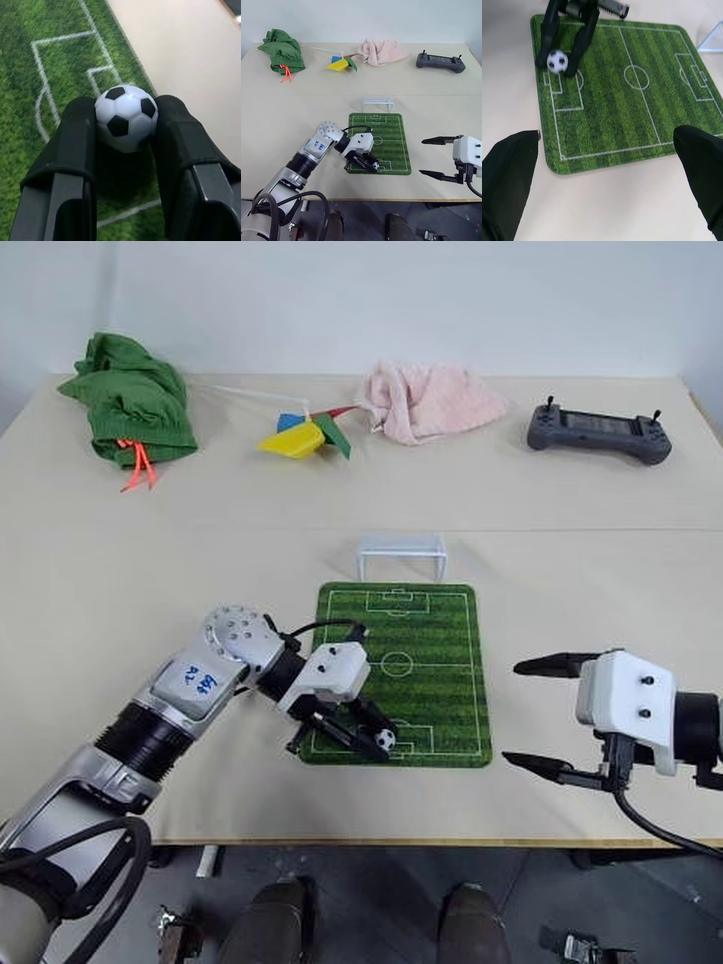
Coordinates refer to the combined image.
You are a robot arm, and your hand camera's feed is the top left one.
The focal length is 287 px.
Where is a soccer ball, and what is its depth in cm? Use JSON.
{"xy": [125, 117], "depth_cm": 8.3}
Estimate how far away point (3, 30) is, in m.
0.129
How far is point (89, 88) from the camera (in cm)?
11.7
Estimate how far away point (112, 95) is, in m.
0.088
